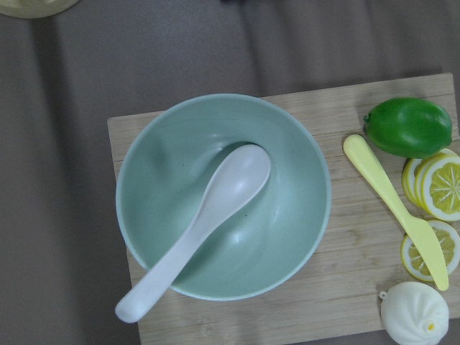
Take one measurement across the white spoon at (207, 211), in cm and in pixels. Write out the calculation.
Actual span ~ 14.7 cm
Endpoints: (115, 311), (264, 151)
Apparent span = sqrt((264 - 115)**2 + (311 - 151)**2) = 219 px
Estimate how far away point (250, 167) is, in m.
0.247
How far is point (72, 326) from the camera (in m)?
0.328
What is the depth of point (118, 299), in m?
0.327
